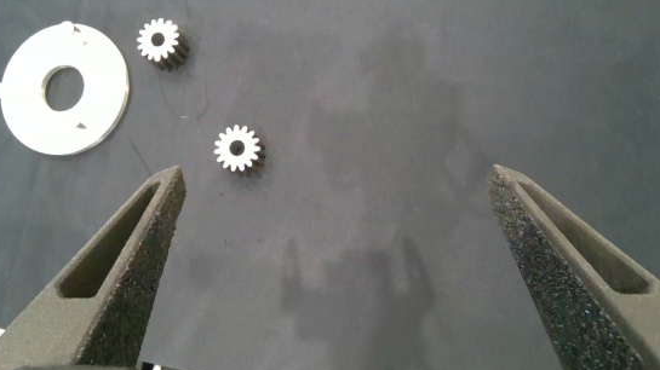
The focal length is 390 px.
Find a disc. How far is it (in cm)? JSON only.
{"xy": [101, 99], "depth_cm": 39.2}
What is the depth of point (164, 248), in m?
0.111
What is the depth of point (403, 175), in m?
0.354
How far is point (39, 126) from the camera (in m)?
0.397
